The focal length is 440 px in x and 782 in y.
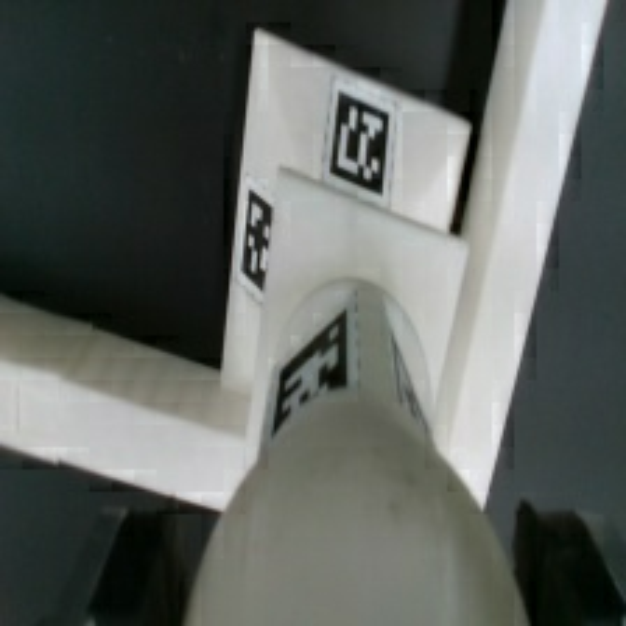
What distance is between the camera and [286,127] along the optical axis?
6.52 inches

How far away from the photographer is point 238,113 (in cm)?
17.9

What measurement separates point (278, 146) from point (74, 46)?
83 millimetres

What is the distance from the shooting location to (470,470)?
0.180 m

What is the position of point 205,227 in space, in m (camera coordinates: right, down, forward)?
(-0.048, -0.019, 0.188)

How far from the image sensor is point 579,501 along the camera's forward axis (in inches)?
8.71

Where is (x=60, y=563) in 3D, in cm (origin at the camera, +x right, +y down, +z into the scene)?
(-12.7, 7.1, 21.9)

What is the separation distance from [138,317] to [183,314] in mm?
19

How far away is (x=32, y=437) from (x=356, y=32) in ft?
0.504

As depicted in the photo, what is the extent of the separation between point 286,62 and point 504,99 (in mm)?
78

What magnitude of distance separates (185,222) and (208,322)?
0.088 feet

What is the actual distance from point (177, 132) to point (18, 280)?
0.261 ft

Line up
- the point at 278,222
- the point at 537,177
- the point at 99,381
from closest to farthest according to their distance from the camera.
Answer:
the point at 278,222 < the point at 537,177 < the point at 99,381

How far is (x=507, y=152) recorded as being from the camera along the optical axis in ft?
0.506

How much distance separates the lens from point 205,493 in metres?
0.180

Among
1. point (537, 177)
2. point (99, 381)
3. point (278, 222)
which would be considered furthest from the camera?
point (99, 381)

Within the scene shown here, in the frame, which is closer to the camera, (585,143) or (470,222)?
(470,222)

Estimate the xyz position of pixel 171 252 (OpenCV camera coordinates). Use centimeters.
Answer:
(-6.2, -1.3, 18.9)

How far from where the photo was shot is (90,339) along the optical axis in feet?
0.624

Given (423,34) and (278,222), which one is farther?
(423,34)

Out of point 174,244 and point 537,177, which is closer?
point 537,177

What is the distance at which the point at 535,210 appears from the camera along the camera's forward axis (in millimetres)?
158

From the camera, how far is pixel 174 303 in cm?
19.4
